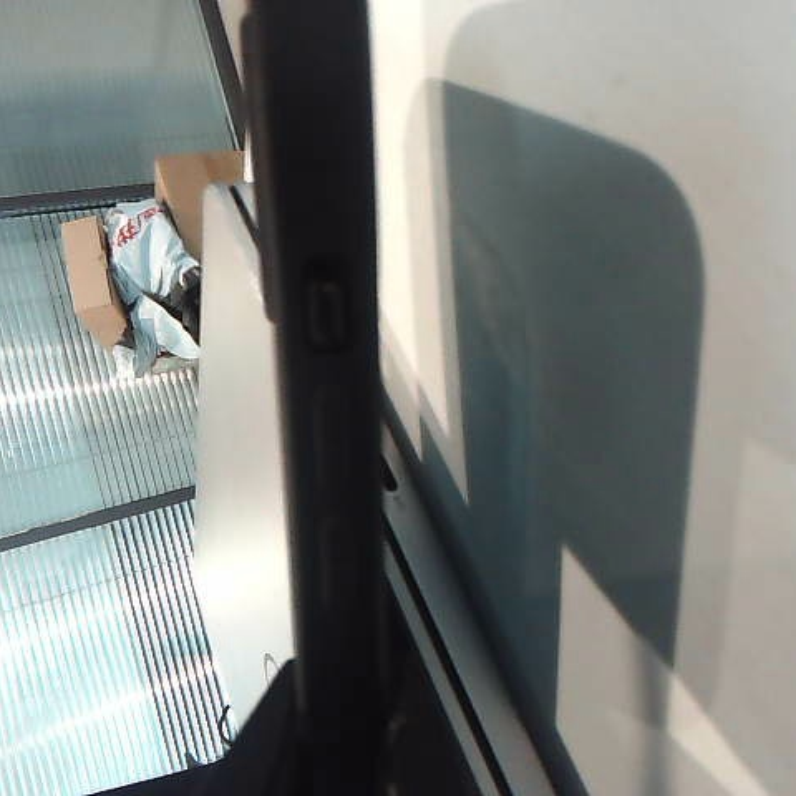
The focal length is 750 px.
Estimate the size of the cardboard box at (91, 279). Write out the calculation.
True size ~ 37.4 cm
Edge pixels: (76, 221), (110, 349)
Apparent size = sqrt((110 - 76)**2 + (349 - 221)**2) = 132 px
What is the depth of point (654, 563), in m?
0.111
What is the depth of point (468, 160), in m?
0.129
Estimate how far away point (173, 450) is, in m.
2.264
